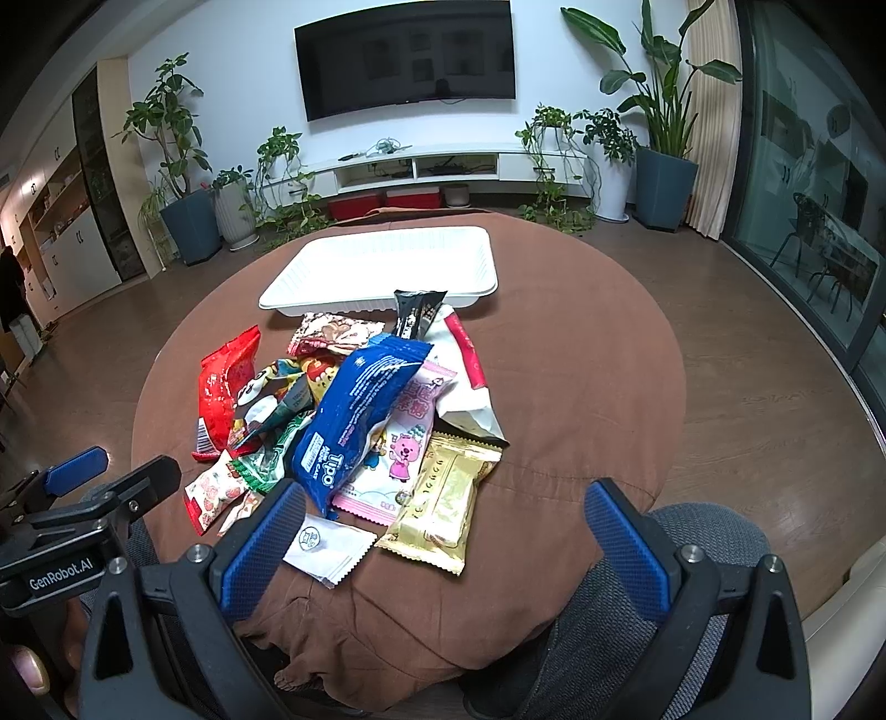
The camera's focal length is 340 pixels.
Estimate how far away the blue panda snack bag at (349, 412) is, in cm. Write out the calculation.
Actual size ≈ 4.0 cm
Edges: (323, 397), (376, 429)
Apparent size = √((376 - 323)² + (429 - 397)²) = 62 px
Depth = focal length · actual size / apparent size = 340 · 4.0 / 62 = 21.9 cm
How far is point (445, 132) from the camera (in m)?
1.648
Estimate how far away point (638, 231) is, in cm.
166.1
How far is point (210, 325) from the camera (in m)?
0.396
